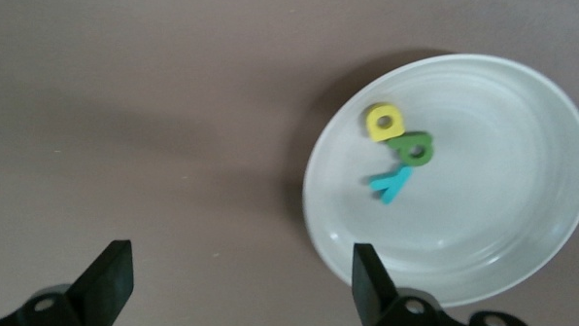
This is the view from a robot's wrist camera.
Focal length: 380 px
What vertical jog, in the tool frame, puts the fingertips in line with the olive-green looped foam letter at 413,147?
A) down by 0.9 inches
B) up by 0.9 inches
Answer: B
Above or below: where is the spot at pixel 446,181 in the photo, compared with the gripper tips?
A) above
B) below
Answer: A
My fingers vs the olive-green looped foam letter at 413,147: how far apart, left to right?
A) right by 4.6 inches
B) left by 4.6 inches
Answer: A
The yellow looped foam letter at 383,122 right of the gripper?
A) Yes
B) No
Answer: A
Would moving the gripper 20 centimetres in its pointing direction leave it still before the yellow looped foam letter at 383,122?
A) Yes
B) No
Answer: B
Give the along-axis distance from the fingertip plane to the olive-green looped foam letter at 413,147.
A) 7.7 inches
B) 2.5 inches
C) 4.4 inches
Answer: C
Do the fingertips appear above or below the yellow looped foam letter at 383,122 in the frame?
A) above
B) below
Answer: B
